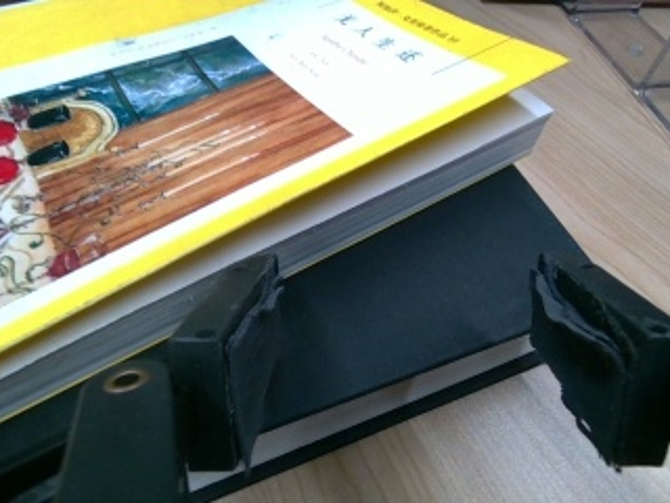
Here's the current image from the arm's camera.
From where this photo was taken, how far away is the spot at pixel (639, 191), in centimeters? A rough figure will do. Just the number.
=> 19
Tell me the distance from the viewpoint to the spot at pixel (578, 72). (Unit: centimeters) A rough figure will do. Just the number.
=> 24
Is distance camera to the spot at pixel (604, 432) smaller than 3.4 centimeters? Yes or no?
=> no
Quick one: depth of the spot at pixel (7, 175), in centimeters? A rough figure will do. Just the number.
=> 12
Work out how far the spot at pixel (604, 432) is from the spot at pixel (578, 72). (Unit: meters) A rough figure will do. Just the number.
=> 0.23
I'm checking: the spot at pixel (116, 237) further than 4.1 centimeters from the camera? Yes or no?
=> yes
